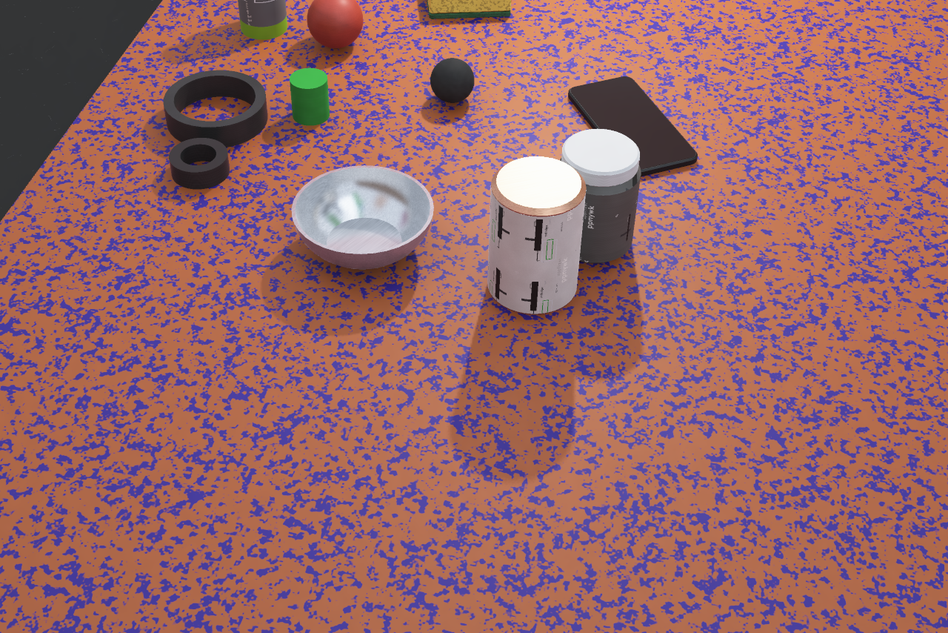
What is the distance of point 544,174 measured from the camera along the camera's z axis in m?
1.07

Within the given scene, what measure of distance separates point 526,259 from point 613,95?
1.077 ft

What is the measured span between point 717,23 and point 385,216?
0.48 metres

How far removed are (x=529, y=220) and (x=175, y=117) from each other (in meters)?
0.40

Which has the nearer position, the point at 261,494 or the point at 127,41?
the point at 261,494

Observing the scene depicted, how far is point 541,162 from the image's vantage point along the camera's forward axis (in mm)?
1078

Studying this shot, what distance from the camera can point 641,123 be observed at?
1298mm

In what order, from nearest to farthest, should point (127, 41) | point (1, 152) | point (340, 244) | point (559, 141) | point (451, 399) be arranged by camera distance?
point (451, 399) < point (340, 244) < point (559, 141) < point (1, 152) < point (127, 41)

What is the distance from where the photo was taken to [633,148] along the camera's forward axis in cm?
111.6

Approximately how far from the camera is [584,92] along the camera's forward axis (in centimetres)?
133.4

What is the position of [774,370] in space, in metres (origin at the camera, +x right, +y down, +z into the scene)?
(0.235, 0.043, 1.069)

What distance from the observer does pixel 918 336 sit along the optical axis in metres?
1.10

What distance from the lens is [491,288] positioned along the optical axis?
1.12m

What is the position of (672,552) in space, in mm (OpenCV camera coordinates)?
(136, 162, 938)

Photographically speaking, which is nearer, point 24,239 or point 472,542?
point 472,542

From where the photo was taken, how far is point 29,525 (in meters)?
0.94

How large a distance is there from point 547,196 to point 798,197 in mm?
301
